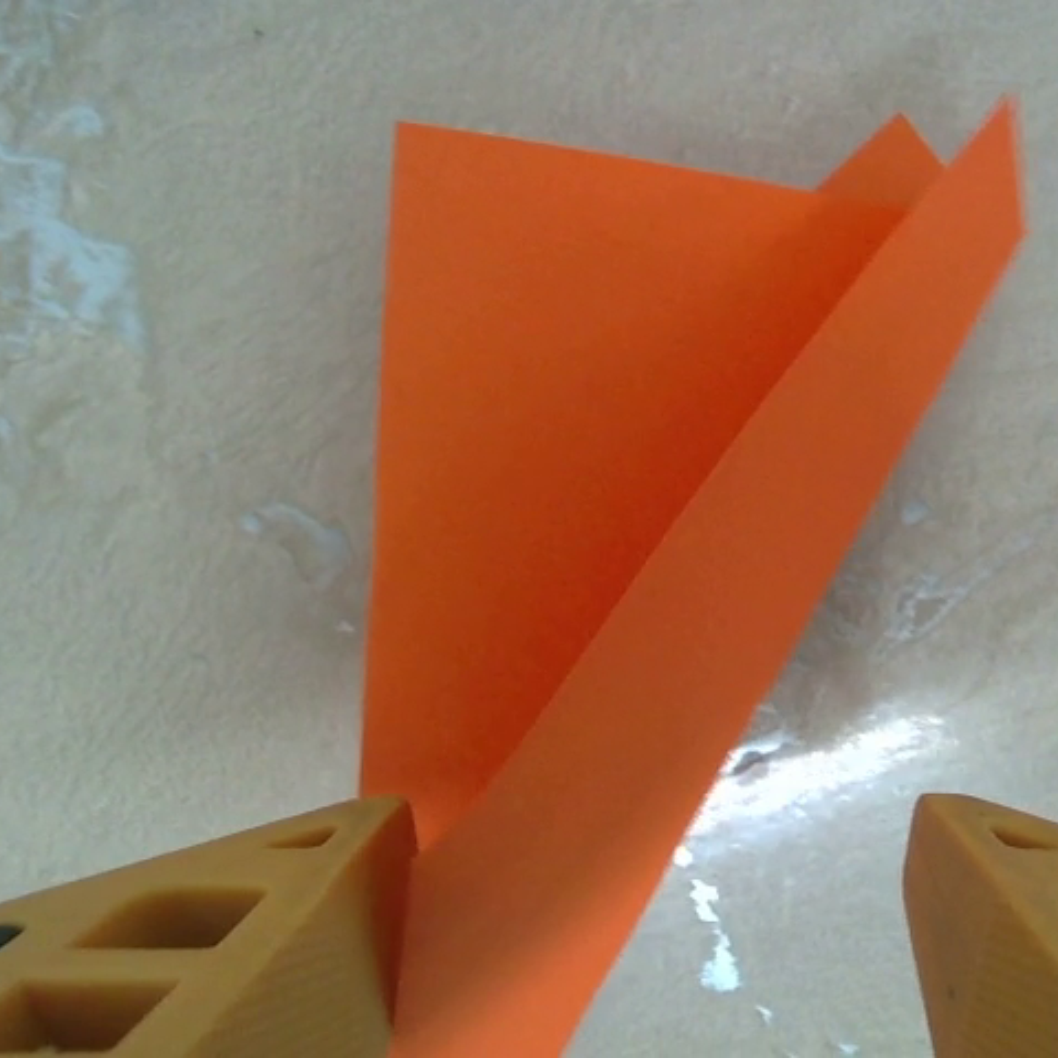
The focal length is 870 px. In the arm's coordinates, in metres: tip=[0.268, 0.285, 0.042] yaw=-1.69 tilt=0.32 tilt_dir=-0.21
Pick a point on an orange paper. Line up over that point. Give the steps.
Orange paper: at (660, 373)
Going straight down, the gripper lands at: (664, 836)
Offset right in the image: about 0.000 m
Offset up in the image: about 0.049 m
Image right, in the arm's axes = (cos(yaw), sin(yaw)) = (cos(-1.69), sin(-1.69)) = (-0.119, -0.993)
Image up, in the arm's axes = (-sin(yaw), cos(yaw)) = (0.993, -0.119)
Move = offset right * image right + offset up * image up = 0.000 * (-0.119, -0.993) + 0.049 * (0.993, -0.119) = (0.049, -0.006) m
Target = tip + move = (0.268, 0.285) + (0.049, -0.006) = (0.317, 0.279) m
Length of the move = sqrt(0.049^2 + (-0.006)^2) = 0.049 m
Lined up before moving (within 0.02 m)? 0.049 >= 0.02, so no
